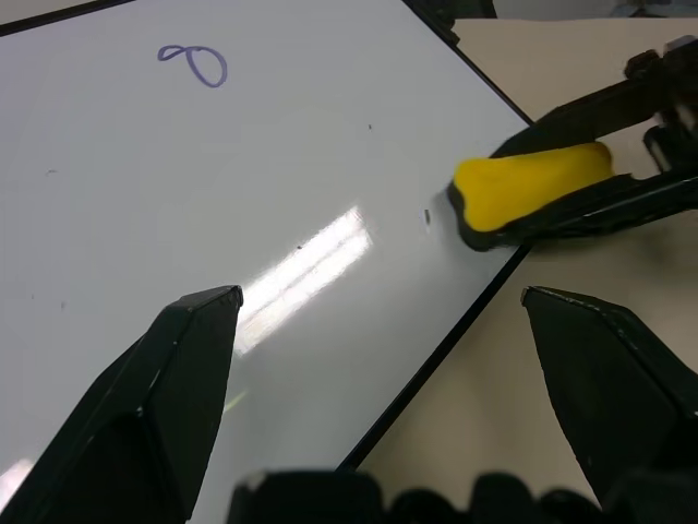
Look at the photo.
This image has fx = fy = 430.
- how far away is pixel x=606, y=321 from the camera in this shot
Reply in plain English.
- The depth is 7.3 centimetres.
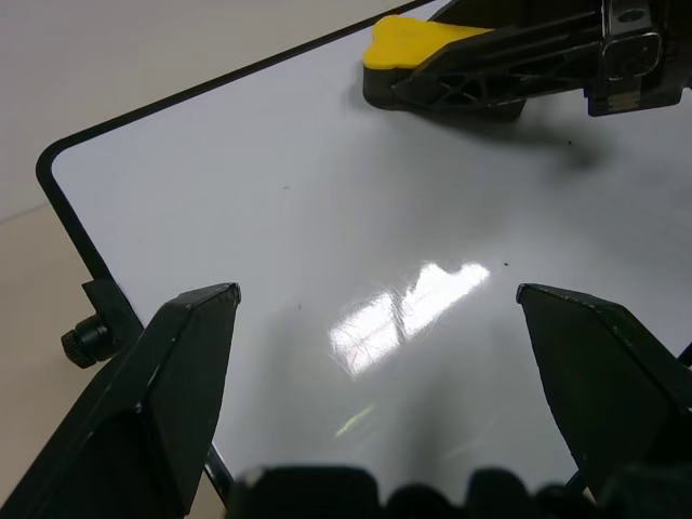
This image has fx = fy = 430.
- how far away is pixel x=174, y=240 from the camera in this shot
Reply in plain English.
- The depth is 14.1 centimetres.
